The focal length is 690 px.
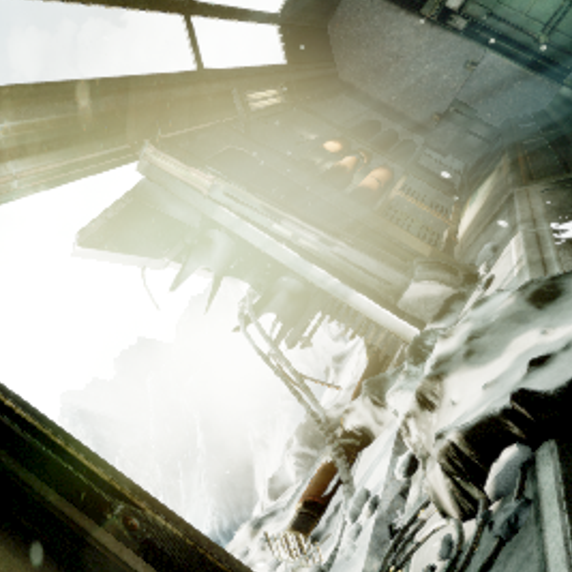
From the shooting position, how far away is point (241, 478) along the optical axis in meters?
18.5

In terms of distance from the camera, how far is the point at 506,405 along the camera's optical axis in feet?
8.46

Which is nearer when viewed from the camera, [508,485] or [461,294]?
[508,485]

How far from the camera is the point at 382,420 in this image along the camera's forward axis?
198 inches

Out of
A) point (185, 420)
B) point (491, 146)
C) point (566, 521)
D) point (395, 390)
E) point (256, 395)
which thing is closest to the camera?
point (566, 521)

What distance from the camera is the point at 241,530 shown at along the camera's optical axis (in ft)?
25.5

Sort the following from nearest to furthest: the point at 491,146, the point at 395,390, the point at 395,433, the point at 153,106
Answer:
the point at 395,390 → the point at 395,433 → the point at 153,106 → the point at 491,146

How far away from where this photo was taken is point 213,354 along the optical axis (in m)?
21.6

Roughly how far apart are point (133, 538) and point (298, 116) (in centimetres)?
838

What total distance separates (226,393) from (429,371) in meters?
17.5

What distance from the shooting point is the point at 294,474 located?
9.91m

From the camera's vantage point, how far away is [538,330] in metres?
3.08

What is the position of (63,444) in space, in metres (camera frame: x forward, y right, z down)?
(2.23, -0.75, 0.54)

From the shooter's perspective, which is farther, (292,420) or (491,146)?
(292,420)

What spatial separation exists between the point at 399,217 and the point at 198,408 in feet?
43.5

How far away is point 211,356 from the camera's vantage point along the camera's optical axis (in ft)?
71.0

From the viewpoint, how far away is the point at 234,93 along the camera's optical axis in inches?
310

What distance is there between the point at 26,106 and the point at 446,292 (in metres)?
3.30

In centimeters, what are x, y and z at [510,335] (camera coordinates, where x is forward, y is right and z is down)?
(320, 91, 21)

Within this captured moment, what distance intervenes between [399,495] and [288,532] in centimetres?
219

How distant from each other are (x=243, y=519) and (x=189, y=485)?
3423 mm

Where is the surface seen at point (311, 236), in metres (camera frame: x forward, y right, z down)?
(5.48, 0.16, -0.38)

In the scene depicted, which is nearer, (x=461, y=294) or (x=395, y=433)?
(x=395, y=433)
